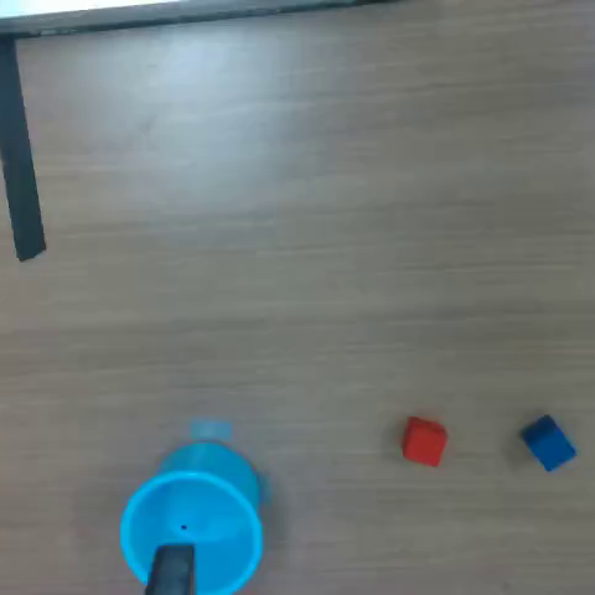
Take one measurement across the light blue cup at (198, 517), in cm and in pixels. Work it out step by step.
Real size ≈ 9.5 cm
Edge pixels: (122, 517), (258, 517)
Size in the image = 258 - 122 = 136 px
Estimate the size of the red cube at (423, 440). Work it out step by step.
Real size ≈ 3.3 cm
Edge pixels: (417, 463), (430, 420)
Size in the image = √((430 - 417)² + (463 - 420)²) = 45 px
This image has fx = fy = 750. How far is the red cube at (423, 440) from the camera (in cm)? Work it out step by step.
Depth = focal length × real size / size in the image = 750 × 3.3 / 45 = 55.0 cm
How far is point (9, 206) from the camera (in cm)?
56.5
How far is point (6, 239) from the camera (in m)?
0.57
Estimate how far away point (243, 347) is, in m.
0.57
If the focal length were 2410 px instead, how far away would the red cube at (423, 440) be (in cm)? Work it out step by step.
Depth = focal length × real size / size in the image = 2410 × 3.3 / 45 = 176.7 cm
